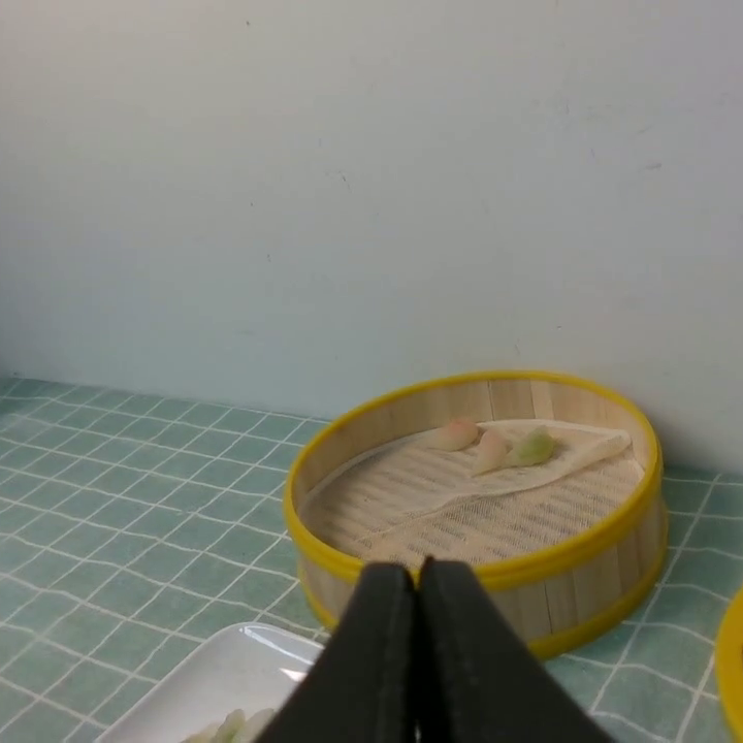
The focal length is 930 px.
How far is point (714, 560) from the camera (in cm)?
60.6
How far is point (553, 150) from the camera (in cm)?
64.6
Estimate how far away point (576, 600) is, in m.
0.550
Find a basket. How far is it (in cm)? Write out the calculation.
Pixel: (472, 522)
Edge pixels: (288, 479), (664, 531)
Size in pixels = sqrt((664 - 288)^2 + (531 - 479)^2) = 380 px
Actual size ≈ 26.2 cm
Distance = focal length * actual size / size in pixels = 930 * 26.2 / 380 = 64.1 cm
